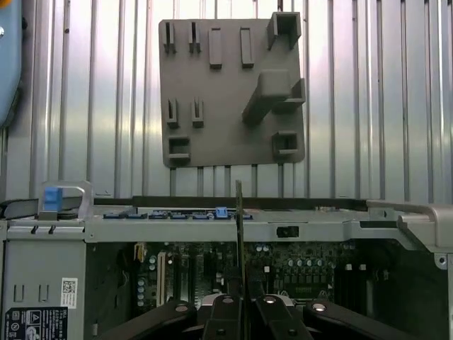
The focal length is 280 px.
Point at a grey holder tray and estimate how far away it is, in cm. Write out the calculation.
Pixel: (233, 86)
Opposite edges: (230, 19), (235, 164)
Size in the image = sqrt((235 - 230)^2 + (164 - 19)^2) = 145 px
Actual size: about 21.6 cm
Distance from the camera = focal length * actual size / size in the image = 280 * 21.6 / 145 = 41.7 cm
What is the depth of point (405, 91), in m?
0.43
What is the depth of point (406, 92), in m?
0.43
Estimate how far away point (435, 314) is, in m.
0.27
